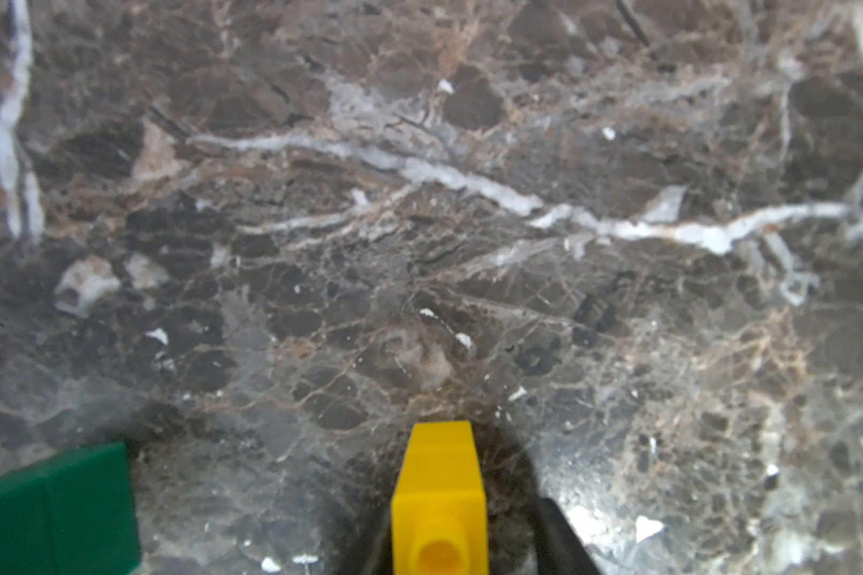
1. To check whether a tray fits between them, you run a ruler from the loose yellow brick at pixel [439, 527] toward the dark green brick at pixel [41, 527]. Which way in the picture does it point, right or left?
left
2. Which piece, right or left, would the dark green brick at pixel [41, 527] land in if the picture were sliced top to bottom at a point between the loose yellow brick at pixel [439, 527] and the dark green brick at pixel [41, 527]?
left
